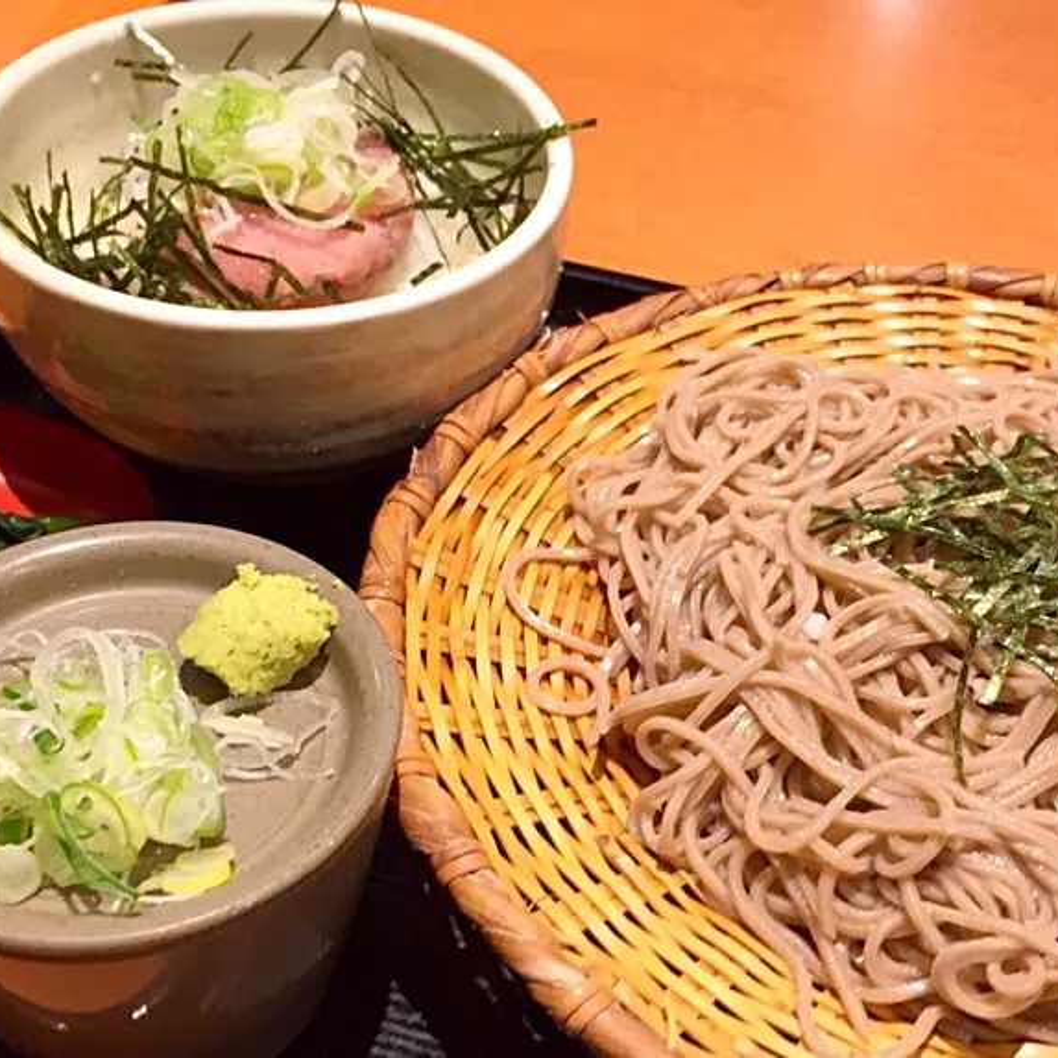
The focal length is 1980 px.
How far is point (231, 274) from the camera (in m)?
0.36
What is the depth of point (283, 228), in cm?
37.0
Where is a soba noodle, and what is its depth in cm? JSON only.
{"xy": [1045, 796], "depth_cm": 34.1}
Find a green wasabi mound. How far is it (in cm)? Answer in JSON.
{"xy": [259, 630], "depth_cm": 30.3}
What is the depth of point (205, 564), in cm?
32.1
